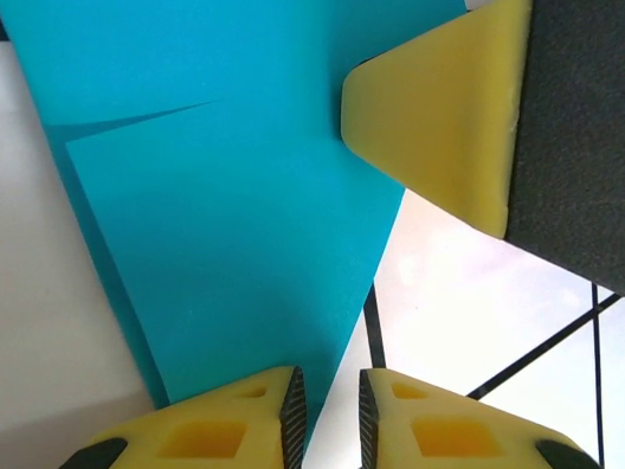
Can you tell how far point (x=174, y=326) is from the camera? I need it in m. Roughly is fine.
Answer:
About 0.08 metres from the camera.
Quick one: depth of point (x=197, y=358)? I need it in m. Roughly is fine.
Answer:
Around 0.08 metres.
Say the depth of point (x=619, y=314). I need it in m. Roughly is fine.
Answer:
It's about 0.18 metres away.
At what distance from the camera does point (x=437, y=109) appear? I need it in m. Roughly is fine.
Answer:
Depth: 0.07 metres.
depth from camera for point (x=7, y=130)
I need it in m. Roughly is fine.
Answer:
Close to 0.07 metres.
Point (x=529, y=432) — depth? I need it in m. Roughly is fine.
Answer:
Roughly 0.07 metres.
